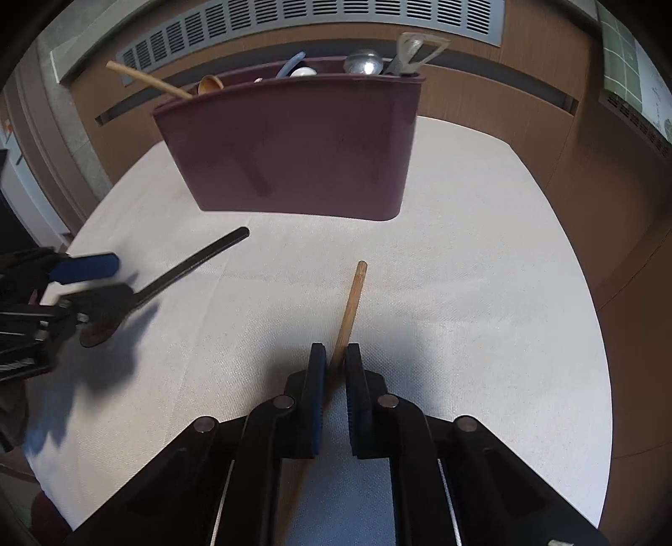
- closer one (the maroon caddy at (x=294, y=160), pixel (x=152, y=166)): the maroon caddy at (x=294, y=160)
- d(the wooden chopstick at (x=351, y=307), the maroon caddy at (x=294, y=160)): 9.8 cm
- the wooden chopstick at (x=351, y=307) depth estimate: 14.4 cm
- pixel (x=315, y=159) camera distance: 14.6 cm
